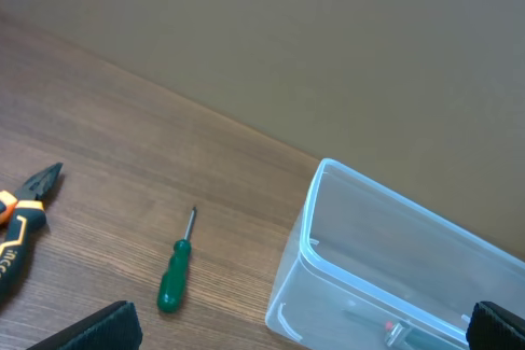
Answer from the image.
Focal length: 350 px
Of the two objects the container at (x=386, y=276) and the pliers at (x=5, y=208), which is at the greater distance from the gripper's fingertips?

container

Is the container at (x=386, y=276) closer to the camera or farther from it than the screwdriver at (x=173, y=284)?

farther

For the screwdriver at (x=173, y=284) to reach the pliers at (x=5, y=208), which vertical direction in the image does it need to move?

up

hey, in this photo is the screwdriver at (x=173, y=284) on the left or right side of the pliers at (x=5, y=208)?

right

